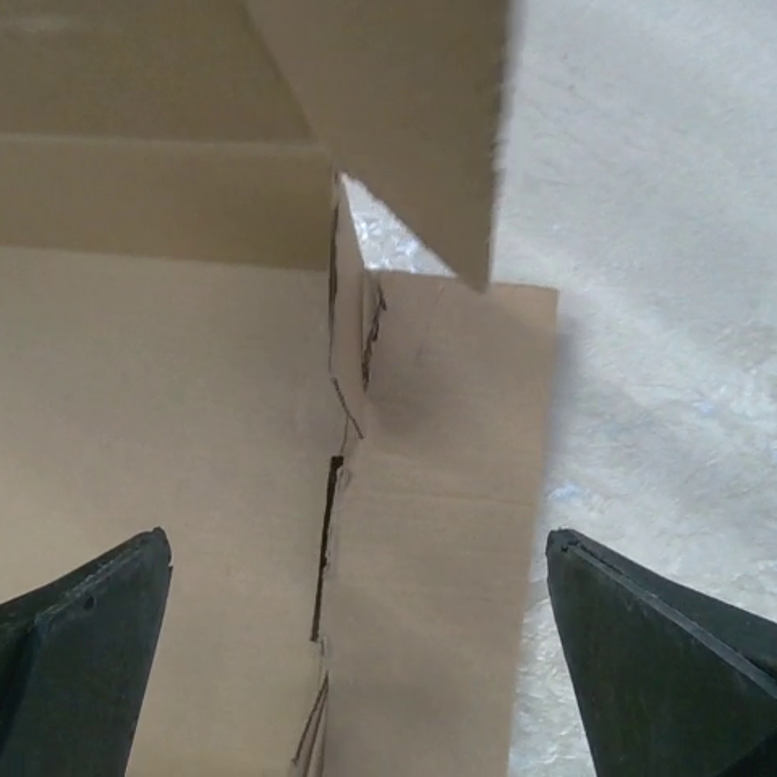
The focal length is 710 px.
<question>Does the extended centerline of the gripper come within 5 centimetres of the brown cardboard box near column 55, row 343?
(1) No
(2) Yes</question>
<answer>1</answer>
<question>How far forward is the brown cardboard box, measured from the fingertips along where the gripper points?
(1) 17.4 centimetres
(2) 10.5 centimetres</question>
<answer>2</answer>
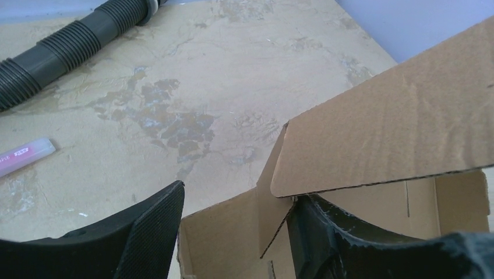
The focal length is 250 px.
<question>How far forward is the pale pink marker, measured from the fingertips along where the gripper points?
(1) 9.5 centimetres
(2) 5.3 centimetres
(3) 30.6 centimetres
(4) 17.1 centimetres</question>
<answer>1</answer>
